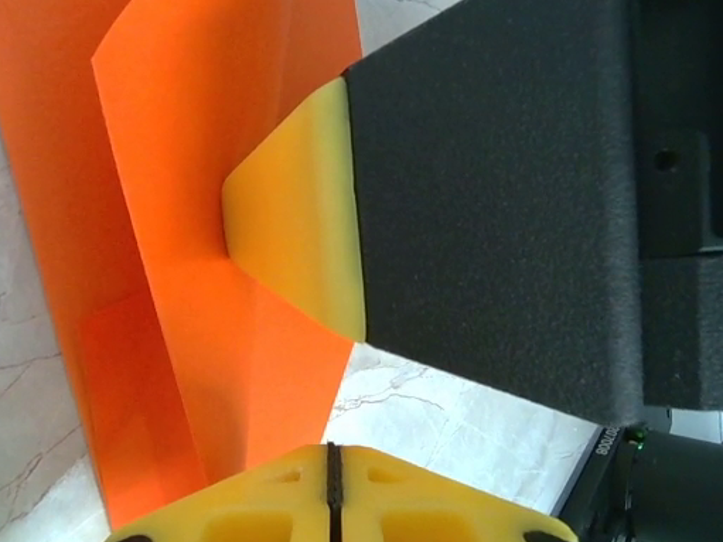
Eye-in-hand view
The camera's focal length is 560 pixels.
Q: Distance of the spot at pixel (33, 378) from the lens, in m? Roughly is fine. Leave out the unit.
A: 0.09
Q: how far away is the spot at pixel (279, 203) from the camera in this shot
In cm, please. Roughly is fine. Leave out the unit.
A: 8
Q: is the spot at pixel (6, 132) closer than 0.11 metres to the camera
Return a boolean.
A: True
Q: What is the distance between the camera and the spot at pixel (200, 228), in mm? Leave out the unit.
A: 98
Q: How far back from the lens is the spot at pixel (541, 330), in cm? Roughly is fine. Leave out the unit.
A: 6
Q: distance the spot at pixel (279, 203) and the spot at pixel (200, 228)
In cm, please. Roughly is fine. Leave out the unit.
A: 2
